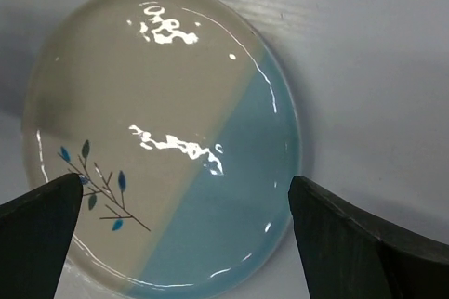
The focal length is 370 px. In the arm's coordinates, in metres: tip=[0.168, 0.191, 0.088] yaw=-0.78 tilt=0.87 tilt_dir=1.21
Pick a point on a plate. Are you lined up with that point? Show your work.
Plate: pixel (159, 100)
Spot straight below the gripper: (244, 158)
Offset right in the picture ≈ -0.058 m
Offset up in the picture ≈ 0.034 m
Picture right, in the arm's axes = (cos(yaw), sin(yaw)) = (cos(-0.78), sin(-0.78)) = (0.711, -0.703)
Picture up, in the arm's axes = (-sin(yaw), cos(yaw)) = (0.703, 0.711)
Move = offset right * picture right + offset up * picture up = -0.058 * (0.711, -0.703) + 0.034 * (0.703, 0.711) = (-0.017, 0.065) m
Goal = tip + move = (0.168, 0.191) + (-0.017, 0.065) = (0.151, 0.256) m
Length of the move = sqrt((-0.017)^2 + 0.065^2) = 0.067 m
Lined up (within 0.02 m)? 0.067 >= 0.02, so no
